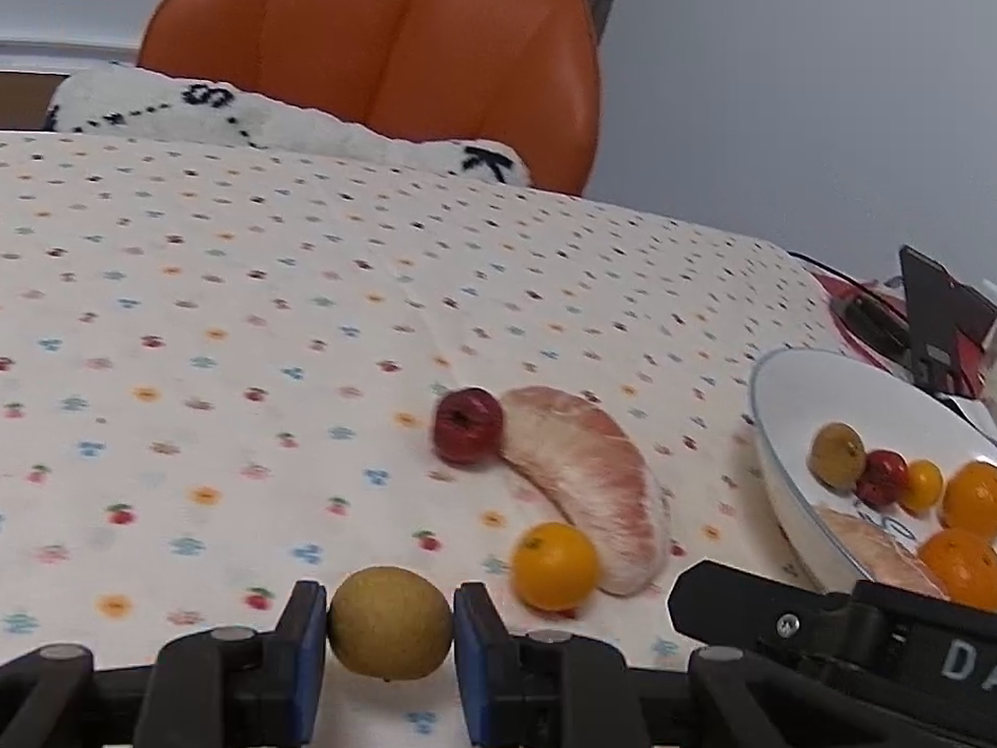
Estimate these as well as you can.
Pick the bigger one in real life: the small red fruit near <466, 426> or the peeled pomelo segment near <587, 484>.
The peeled pomelo segment.

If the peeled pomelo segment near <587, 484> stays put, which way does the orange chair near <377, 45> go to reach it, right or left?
Right.

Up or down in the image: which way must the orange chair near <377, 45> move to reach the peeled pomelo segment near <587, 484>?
Down.

